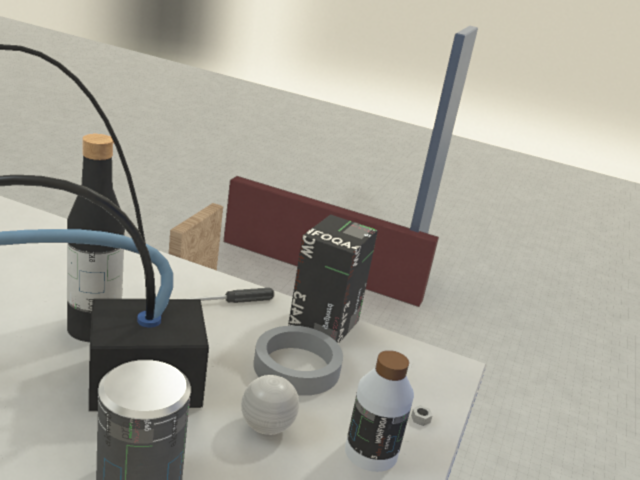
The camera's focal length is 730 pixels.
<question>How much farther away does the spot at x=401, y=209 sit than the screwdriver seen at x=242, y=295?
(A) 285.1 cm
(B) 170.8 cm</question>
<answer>A</answer>
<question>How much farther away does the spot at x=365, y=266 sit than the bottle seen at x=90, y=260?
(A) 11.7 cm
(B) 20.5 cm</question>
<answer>A</answer>
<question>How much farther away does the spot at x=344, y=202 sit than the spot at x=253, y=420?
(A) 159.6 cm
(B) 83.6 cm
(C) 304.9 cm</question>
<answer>C</answer>
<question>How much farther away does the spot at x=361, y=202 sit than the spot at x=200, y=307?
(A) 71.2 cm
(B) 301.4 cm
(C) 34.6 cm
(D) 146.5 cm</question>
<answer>B</answer>
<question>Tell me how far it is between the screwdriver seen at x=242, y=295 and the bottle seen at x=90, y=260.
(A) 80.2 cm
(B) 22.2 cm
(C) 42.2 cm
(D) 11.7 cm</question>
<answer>B</answer>
